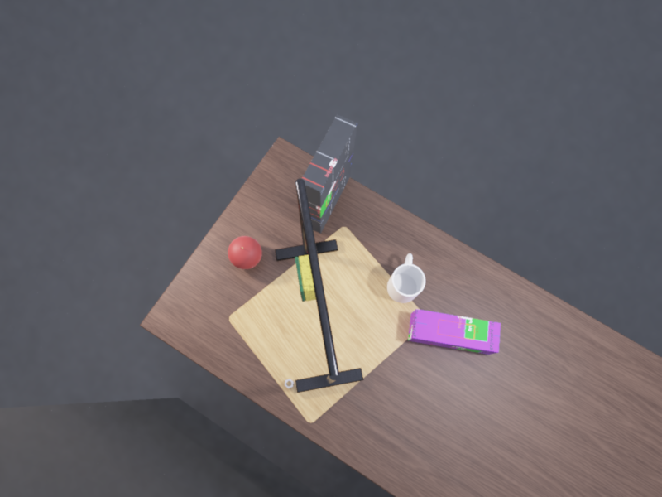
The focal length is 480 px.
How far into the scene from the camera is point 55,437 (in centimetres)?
87.8

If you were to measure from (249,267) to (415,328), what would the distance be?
0.428 meters

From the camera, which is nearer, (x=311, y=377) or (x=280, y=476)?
(x=311, y=377)

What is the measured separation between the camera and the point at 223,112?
2288 millimetres

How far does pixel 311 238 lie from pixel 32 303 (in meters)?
1.747

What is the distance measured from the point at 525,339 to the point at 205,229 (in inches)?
56.45

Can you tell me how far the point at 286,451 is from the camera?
1869 mm

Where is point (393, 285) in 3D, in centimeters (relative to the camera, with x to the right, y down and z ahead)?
(14.7, 8.6, 112.0)

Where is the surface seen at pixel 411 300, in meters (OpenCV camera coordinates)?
(0.202, 0.130, 1.195)

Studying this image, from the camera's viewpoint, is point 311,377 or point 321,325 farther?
point 311,377

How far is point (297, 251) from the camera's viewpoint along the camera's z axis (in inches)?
48.04

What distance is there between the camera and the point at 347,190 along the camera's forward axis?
1.287 m

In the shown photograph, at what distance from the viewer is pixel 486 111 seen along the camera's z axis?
2.320 meters

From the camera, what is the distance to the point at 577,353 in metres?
1.177

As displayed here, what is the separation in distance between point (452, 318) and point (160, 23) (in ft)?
7.124

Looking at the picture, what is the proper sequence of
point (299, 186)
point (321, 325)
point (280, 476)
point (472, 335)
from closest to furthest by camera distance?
point (321, 325) < point (299, 186) < point (472, 335) < point (280, 476)

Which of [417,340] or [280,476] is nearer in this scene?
[417,340]

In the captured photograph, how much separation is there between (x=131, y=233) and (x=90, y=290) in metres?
0.293

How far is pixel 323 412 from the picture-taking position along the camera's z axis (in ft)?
3.685

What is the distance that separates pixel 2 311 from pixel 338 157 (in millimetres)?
1766

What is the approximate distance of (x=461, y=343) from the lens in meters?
1.110

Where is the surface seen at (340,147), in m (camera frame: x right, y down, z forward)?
(0.020, -0.214, 1.015)

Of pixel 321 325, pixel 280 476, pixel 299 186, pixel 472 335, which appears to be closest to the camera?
pixel 321 325
